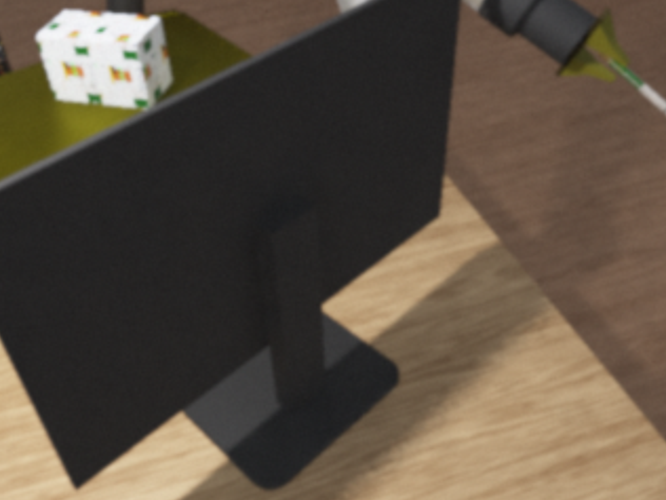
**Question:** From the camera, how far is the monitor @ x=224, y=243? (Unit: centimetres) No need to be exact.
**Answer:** 64 cm

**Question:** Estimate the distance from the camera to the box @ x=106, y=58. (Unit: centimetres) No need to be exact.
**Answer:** 79 cm

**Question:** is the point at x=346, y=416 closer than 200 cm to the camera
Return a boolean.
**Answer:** true

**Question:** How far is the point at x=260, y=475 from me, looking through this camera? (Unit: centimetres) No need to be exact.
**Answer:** 77 cm

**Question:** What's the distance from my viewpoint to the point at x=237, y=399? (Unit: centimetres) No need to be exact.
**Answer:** 84 cm

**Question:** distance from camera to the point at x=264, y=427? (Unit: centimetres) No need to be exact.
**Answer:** 81 cm

